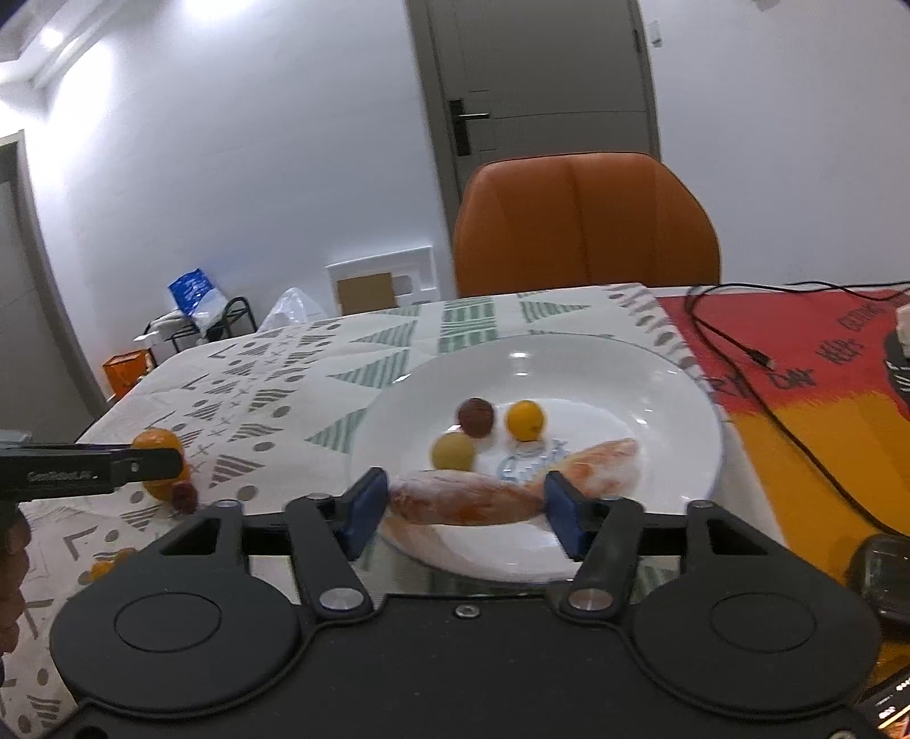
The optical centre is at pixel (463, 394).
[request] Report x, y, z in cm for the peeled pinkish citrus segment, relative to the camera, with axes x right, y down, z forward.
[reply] (-0.1, 3.7, 12.2)
